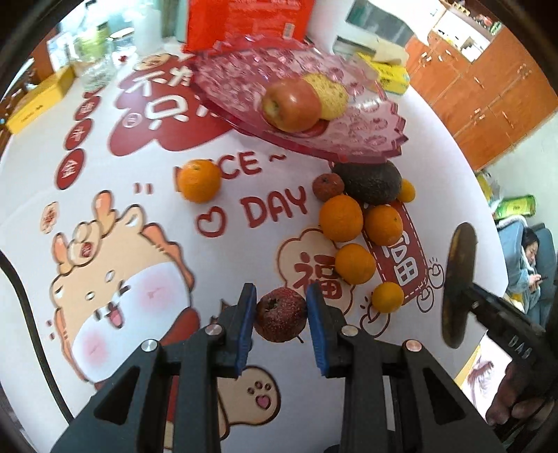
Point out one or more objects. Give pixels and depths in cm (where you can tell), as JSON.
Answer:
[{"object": "pink faceted transparent fruit dish", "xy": [366, 139]}, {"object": "yellow speckled pear", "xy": [327, 95], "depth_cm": 22.0}, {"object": "red printed package", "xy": [243, 21]}, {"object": "red apple", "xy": [291, 104], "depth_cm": 19.7}, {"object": "dark green avocado", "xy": [370, 182], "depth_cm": 20.1}, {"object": "small reddish-brown wrinkled fruit", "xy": [327, 187], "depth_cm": 20.4}]

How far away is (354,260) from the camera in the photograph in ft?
0.587

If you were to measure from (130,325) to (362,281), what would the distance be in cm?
21.3

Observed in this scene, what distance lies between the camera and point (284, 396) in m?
0.156

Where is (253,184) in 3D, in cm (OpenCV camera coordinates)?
(-2.5, -5.4, 21.4)

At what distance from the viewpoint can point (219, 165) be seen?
0.695 ft

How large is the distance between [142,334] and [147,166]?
0.168 metres

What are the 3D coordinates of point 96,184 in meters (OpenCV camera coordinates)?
(-0.202, -0.058, 0.170)

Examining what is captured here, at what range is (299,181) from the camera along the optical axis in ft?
0.750

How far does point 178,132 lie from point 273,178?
13.0 cm

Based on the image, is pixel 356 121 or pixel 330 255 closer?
pixel 330 255

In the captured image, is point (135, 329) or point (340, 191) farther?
point (340, 191)

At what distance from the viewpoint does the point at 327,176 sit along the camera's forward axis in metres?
0.209

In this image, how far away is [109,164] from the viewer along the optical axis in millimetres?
181

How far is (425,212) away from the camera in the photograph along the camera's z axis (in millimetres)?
272

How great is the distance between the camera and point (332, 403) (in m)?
0.161

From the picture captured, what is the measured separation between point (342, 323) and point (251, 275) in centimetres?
11.4

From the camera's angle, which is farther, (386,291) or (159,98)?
(159,98)
